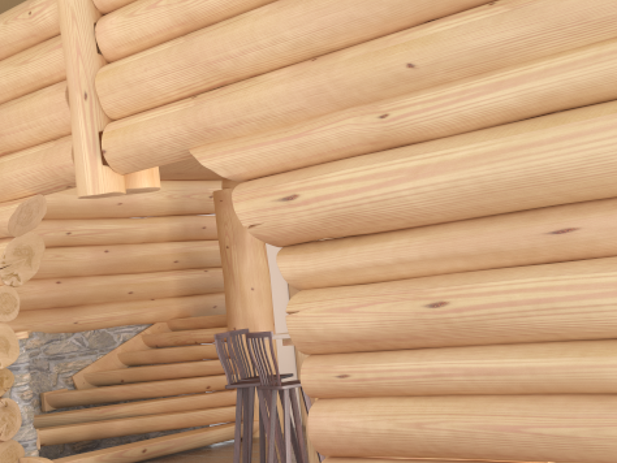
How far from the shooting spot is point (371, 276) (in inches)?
299

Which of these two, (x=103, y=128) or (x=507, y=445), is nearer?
(x=507, y=445)

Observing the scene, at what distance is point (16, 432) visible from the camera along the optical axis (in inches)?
439

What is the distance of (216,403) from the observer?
13.1 meters

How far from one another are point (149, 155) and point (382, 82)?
8.28 ft

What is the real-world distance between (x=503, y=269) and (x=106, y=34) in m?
4.27

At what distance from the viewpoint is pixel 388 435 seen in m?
7.32

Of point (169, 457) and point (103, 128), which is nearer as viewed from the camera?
point (103, 128)

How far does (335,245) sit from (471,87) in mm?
1549

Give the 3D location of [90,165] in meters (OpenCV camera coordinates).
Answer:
(-1.81, -0.54, 9.53)

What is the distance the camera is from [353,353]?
25.4ft

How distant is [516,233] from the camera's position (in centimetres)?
674

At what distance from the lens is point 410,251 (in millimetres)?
7303

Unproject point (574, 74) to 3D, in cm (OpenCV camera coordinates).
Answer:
(144, -85, 637)

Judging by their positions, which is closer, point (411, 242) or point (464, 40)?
point (464, 40)

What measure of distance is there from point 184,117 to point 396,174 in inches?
85.9

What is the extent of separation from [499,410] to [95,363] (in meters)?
7.65

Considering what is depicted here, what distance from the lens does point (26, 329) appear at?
505 inches

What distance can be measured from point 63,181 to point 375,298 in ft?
12.5

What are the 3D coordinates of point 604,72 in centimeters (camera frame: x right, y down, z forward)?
(157, -84, 625)

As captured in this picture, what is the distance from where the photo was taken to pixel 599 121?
6213 mm

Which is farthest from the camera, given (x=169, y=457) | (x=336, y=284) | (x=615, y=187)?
(x=169, y=457)

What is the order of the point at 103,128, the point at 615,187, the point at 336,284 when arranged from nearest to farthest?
the point at 615,187, the point at 336,284, the point at 103,128
